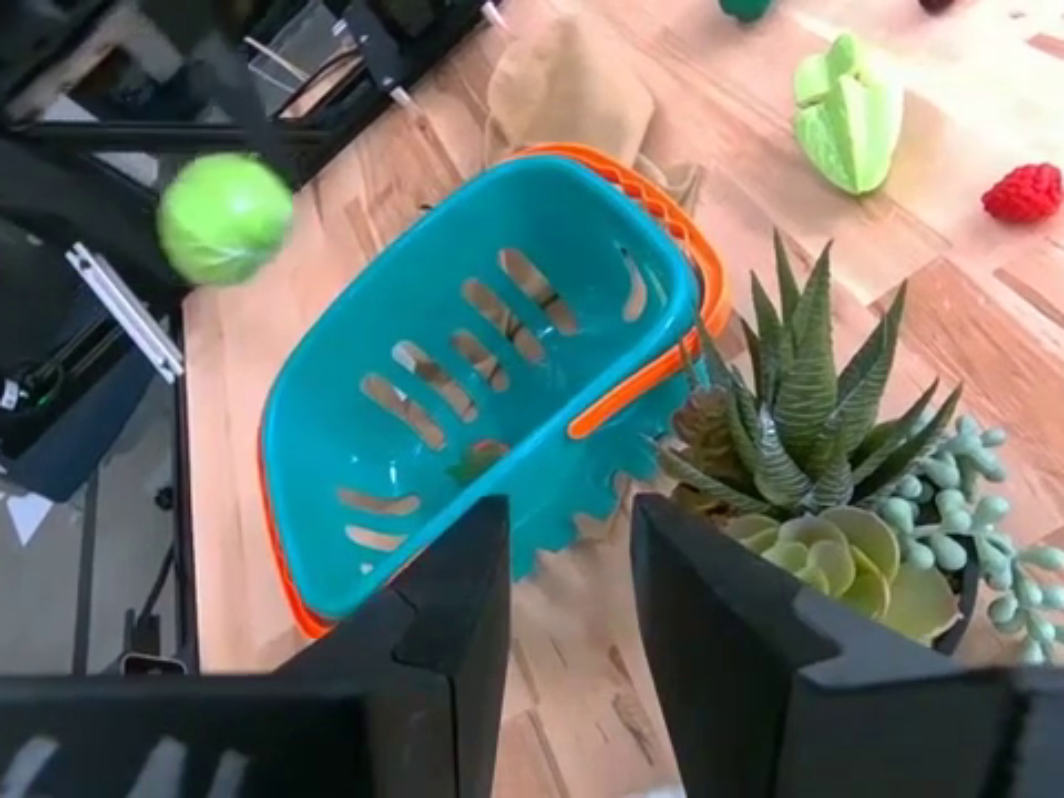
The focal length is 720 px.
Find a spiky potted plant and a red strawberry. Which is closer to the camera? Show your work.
Spiky potted plant: pixel (819, 477), depth ≈ 21.6 cm
Red strawberry: pixel (1020, 200), depth ≈ 29.0 cm
Comparison: 21.6 < 29.0
Closer to the camera: spiky potted plant
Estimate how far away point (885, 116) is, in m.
0.327
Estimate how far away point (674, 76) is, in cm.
46.1
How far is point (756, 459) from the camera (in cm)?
21.3
